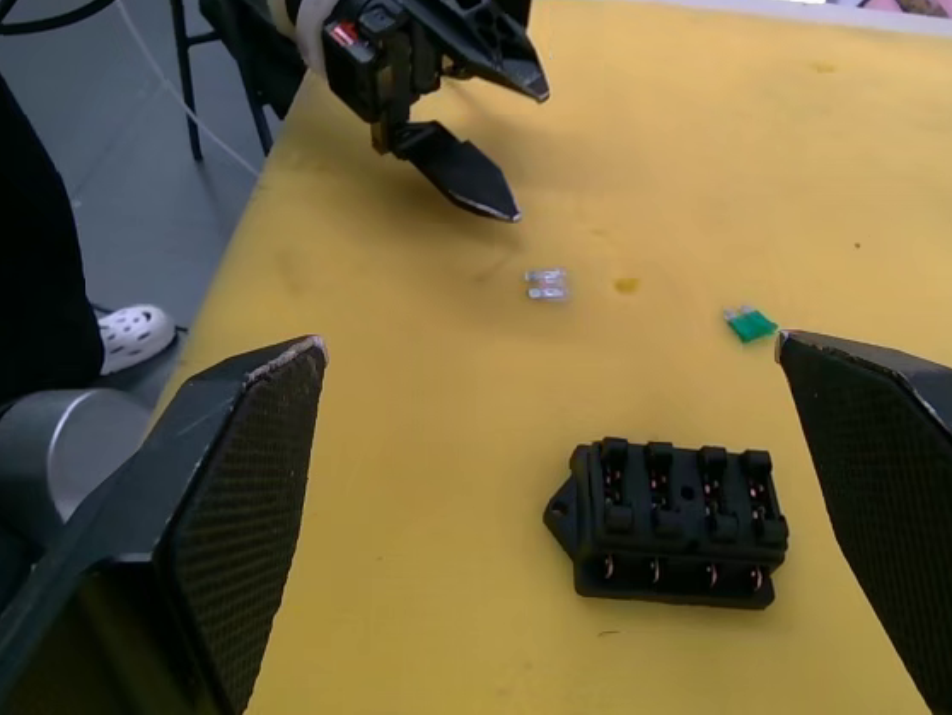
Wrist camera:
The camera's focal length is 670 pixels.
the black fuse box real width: 48 mm
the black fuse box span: 75 mm
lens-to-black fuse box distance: 201 mm
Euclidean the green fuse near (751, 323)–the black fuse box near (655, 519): 128 mm
